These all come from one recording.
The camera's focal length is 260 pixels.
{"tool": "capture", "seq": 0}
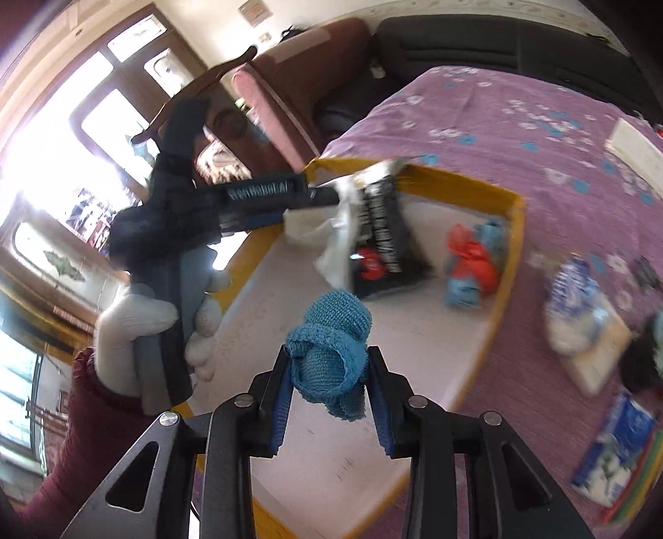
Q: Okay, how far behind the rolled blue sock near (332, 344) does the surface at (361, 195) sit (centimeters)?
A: 10 centimeters
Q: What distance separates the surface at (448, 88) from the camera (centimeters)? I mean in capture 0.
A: 32 centimeters
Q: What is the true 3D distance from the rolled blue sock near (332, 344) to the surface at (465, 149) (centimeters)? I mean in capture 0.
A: 29 centimeters
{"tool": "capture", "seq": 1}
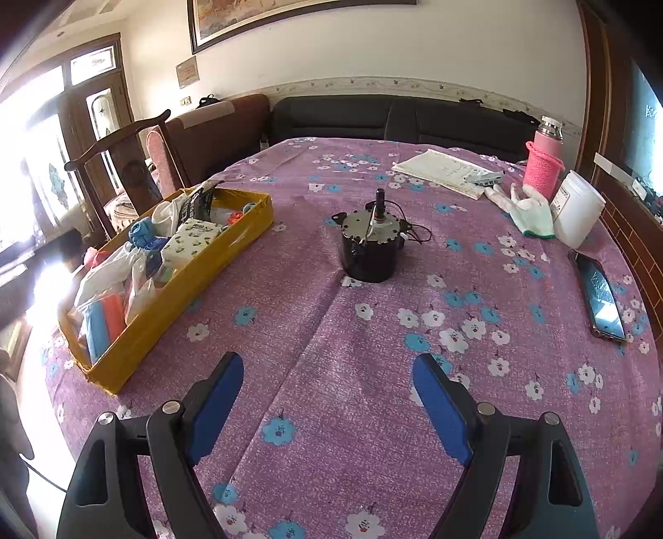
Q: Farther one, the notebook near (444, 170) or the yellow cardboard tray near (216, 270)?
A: The notebook
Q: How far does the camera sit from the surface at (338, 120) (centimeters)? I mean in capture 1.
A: 133 centimeters
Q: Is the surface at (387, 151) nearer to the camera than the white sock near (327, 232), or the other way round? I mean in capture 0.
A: The white sock near (327, 232)
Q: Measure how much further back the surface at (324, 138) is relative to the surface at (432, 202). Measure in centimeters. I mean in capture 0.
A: 100 centimeters
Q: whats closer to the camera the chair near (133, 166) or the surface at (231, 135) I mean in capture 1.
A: The chair near (133, 166)
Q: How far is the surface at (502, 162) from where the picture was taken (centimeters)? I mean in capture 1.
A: 49 centimeters
